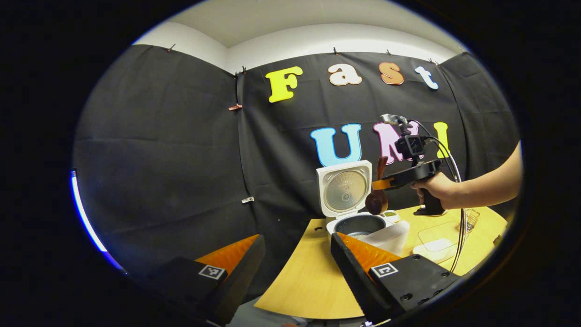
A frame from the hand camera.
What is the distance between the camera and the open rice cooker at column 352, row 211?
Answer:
I'd estimate 59.0 cm.
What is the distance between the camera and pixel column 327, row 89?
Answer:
I'd estimate 89.9 cm.
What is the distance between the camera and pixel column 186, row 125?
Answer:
I'd estimate 64.7 cm.
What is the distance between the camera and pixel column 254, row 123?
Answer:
I'd estimate 104.4 cm.
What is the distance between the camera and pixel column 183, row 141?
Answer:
I'd estimate 62.6 cm.
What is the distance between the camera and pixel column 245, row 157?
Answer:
I'd estimate 103.3 cm.
